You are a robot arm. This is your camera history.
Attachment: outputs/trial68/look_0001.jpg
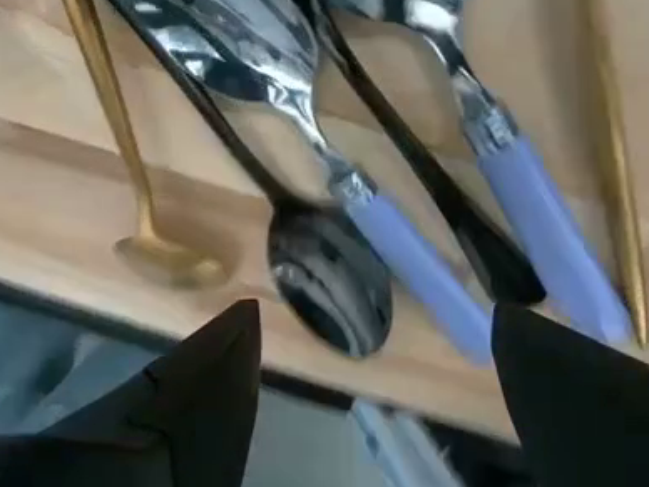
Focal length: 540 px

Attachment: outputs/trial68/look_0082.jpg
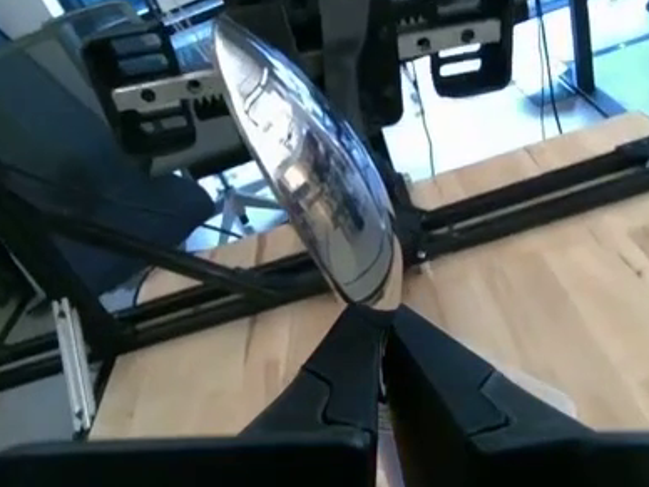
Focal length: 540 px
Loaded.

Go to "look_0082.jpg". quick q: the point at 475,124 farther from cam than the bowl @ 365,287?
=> Yes
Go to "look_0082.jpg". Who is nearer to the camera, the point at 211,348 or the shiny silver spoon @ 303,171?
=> The shiny silver spoon @ 303,171
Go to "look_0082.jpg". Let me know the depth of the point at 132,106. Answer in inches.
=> 9.4 inches
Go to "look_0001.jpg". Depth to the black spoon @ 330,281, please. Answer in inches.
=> 7.0 inches
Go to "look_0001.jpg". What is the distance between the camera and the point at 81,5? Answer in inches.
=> 5.3 inches
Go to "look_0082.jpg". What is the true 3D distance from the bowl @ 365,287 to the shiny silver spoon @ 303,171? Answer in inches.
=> 0.9 inches
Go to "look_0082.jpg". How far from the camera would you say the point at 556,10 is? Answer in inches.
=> 119.6 inches
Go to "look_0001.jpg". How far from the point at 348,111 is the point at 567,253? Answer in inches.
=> 2.8 inches
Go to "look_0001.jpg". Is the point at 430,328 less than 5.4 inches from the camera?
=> No
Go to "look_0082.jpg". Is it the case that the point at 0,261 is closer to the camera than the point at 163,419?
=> No
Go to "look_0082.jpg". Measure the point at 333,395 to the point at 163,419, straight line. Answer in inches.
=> 23.0 inches
